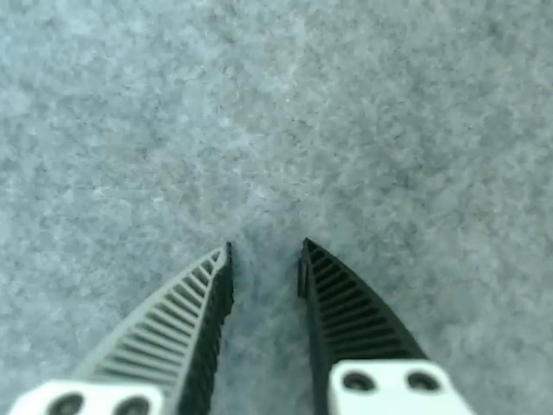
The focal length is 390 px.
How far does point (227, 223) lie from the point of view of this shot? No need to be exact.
about 14 centimeters

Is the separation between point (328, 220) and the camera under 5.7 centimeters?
no

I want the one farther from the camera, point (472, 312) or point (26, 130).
point (472, 312)

